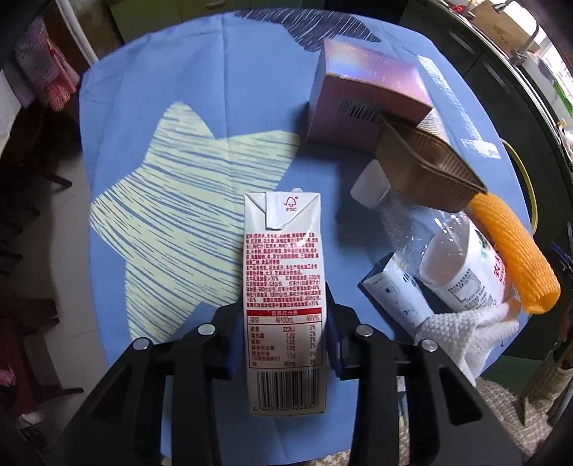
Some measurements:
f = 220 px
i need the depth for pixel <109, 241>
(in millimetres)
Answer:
Approx. 145 millimetres.
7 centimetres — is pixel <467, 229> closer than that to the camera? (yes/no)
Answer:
No.
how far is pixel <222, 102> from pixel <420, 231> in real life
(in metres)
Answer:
Approx. 0.200 metres.
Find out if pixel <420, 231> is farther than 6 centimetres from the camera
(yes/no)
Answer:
Yes.
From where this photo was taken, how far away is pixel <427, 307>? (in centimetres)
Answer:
Approx. 12.6 centimetres.
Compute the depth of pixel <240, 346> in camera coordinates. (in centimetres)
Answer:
Approx. 8.0 centimetres.
